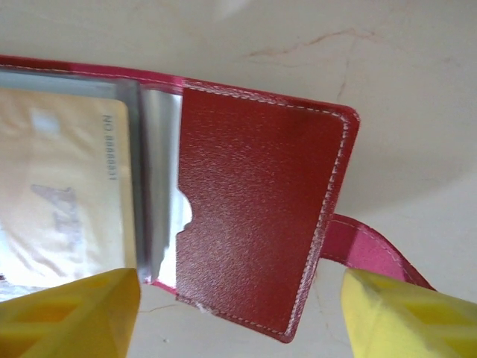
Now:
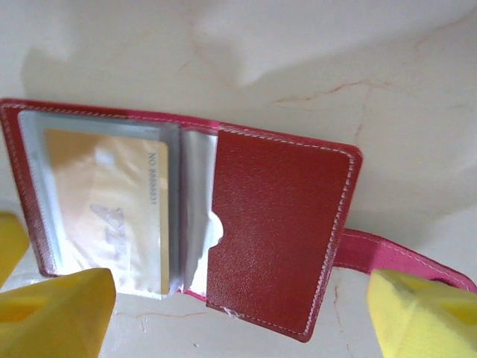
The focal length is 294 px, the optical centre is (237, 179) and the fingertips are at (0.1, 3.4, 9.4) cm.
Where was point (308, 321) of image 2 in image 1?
[290, 319]
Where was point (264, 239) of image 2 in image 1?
[240, 224]
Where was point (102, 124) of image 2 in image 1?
[39, 79]
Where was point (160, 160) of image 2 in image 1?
[118, 124]
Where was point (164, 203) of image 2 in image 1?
[125, 180]
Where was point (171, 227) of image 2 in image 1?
[136, 209]
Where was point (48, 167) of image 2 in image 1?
out of view
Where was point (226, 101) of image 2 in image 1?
[191, 52]
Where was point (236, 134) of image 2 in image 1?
[205, 93]
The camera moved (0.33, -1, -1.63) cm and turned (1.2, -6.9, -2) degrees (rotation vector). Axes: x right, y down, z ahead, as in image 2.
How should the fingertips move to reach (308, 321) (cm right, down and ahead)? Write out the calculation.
Match in image 1: (290, 319)
Lens distortion: small
With the camera's turn undone = (290, 319) rotated by (-1.2, 6.9, 2) degrees = (323, 333)
Disparity in x = 323 - 308 = 15 px
Pixels from centre = 323 - 237 = 86 px
Depth = (focal length * move right - pixels from centre * move ahead) / disparity = (294 * 0.33 - 86 * (-1.63)) / 15 = (97.02 - (-140.18)) / 15 = 237.2 / 15 = 15.8 cm
Right of the camera = (x - centre x) * depth / focal length = (308 - 237) * 15.8 / 294 = 3.8 cm
Down from the camera = (y - centre y) * depth / focal length = (321 - 179) * 15.8 / 294 = 7.6 cm
From the fingertips = (right, down, depth) - fingertips = (3.8, 7.6, 15.8) - (0.1, 3.4, 9.4) = (3.7, 4.2, 6.4) cm
Would the fingertips close on that exact spot? no
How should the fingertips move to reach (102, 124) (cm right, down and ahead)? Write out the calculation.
Match in image 1: (39, 79)
Lens distortion: small
With the camera's turn undone = (39, 79) rotated by (-1.2, 6.9, 2) degrees = (91, 87)
Disparity in y = 87 - 124 = -37 px
Pixels from centre = 87 - 179 = -92 px
Depth = (focal length * move down - pixels from centre * move ahead) / disparity = (294 * (-1) - (-92) * (-1.63)) / (-37) = (-294 - 149.96) / (-37) = -443.96 / (-37) = 12.0 cm
Right of the camera = (x - centre x) * depth / focal length = (102 - 237) * 12.0 / 294 = -5.5 cm
Down from the camera = (y - centre y) * depth / focal length = (124 - 179) * 12.0 / 294 = -2.2 cm
From the fingertips = (right, down, depth) - fingertips = (-5.5, -2.2, 12.0) - (0.1, 3.4, 9.4) = (-5.6, -5.6, 2.6) cm
Would the fingertips close on that exact spot? no
